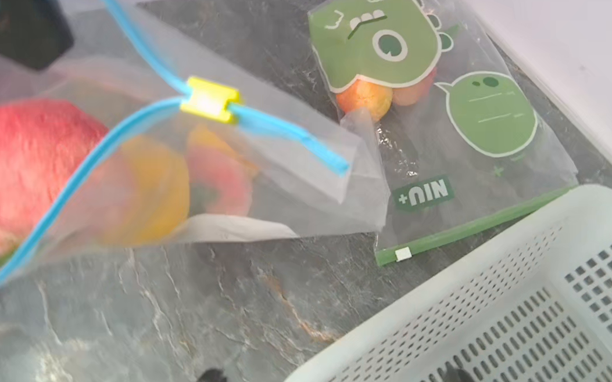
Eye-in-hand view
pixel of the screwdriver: Not in the image.
front-most of the peach @ (11, 171), pixel (593, 19): The peach @ (11, 171).
depth to pixel (411, 75): 440 millimeters.
